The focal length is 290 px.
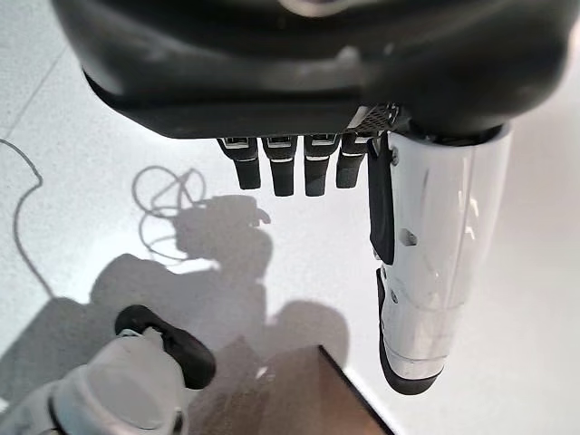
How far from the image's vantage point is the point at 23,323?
409 mm

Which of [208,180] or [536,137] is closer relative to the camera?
[208,180]

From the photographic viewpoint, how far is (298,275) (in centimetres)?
56.1

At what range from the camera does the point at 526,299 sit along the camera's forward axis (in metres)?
0.744

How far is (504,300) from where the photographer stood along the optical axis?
71.7cm

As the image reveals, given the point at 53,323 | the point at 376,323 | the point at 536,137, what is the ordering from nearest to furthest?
the point at 53,323, the point at 376,323, the point at 536,137

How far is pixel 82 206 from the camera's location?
45.9cm

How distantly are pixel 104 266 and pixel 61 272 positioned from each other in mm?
56

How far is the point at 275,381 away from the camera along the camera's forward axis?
0.511 meters

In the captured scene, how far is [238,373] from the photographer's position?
19.40 inches

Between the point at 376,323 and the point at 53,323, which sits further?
the point at 376,323

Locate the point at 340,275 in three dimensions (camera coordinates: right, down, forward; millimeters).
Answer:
(88, 129, 591)

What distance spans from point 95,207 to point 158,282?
0.154 meters

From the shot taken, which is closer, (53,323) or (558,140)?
(53,323)

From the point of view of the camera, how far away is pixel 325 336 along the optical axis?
0.558 m

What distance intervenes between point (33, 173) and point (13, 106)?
11.2 cm

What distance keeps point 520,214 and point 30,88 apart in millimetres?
1104

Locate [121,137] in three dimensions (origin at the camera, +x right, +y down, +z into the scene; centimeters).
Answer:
(-29.6, -12.6, 49.7)

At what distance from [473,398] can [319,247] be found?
0.486 metres

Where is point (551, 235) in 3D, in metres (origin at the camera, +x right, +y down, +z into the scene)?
(0.719, 0.066, 0.821)

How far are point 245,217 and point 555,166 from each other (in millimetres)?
970

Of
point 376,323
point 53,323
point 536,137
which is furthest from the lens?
point 536,137

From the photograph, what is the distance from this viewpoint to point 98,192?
470 mm
